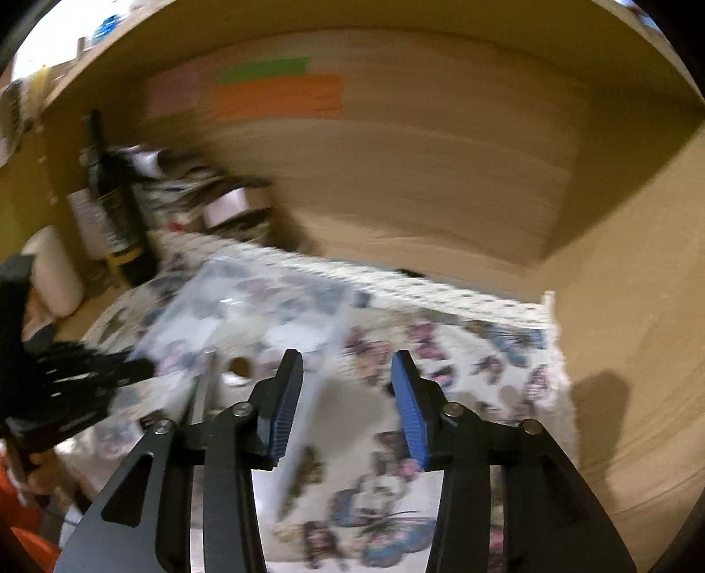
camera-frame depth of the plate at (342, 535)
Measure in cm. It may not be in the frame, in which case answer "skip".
skip

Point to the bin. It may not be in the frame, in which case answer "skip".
(265, 300)

